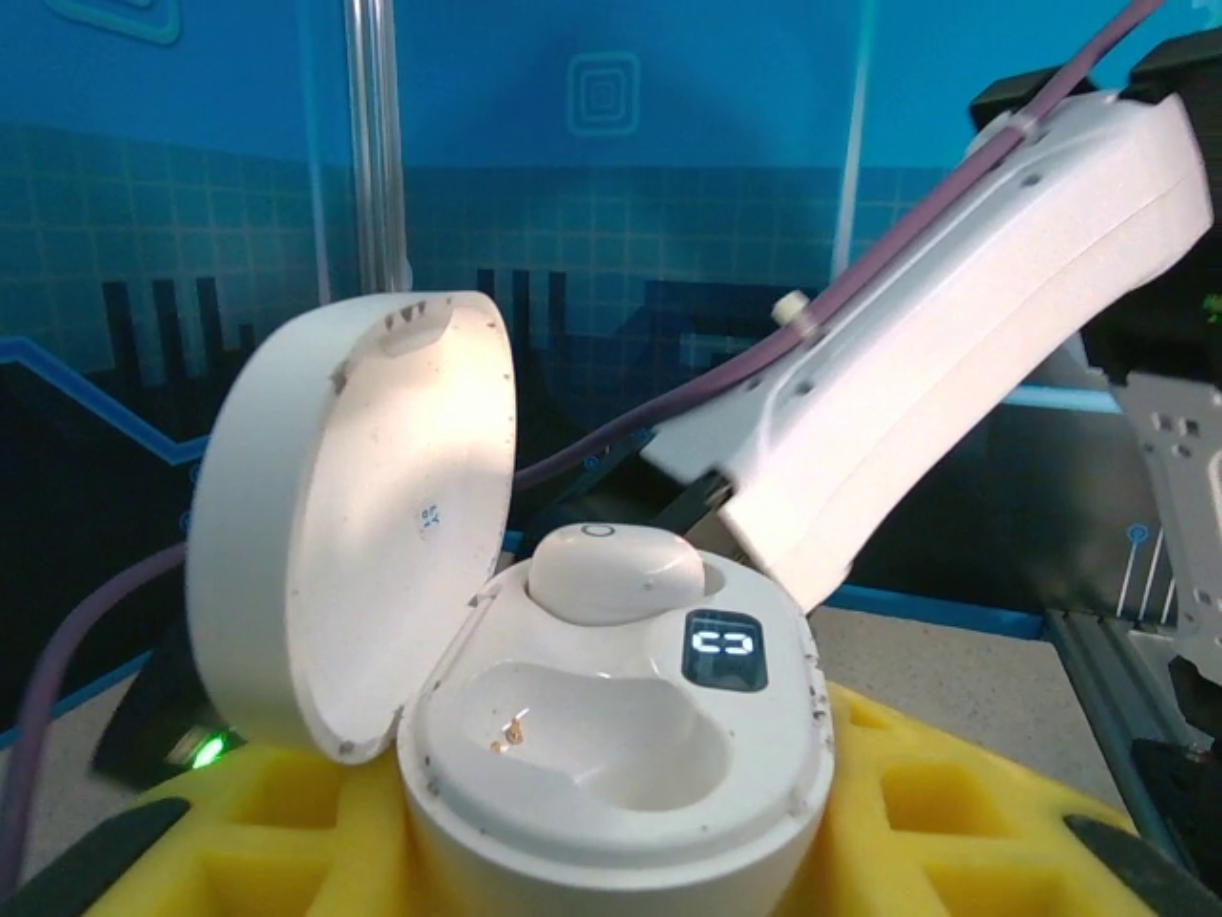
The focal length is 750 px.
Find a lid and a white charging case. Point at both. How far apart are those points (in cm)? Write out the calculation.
Lid: at (352, 528), depth: about 7.3 cm
White charging case: at (631, 765), depth: about 6.3 cm
Offset across the image: about 3.3 cm
Depth offset = 7.3 - 6.3 = 1.0 cm
Total distance = sqrt(offset across the image^2 + depth offset^2) = sqrt(3.3^2 + 1.0^2) = 3.4 cm
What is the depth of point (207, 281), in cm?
65.2
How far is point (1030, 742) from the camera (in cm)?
52.2
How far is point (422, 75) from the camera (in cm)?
78.8
